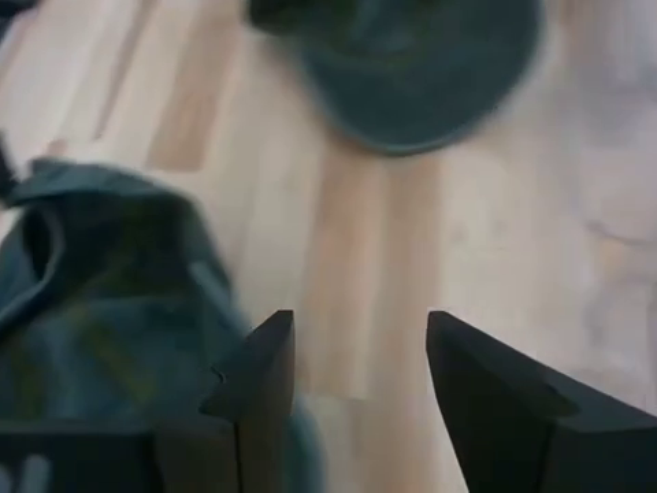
> Of point column 174, row 326 and point column 587, row 100, which has the smaller depth?
Point column 174, row 326
> Of point column 247, row 278 and point column 322, row 58, which has the smaller depth?
Point column 247, row 278
> Of point column 359, row 206 and point column 63, row 329, which has the smaller depth?
Point column 63, row 329
> please estimate depth for point column 386, row 92
Give it in centimetres.
32.8 centimeters
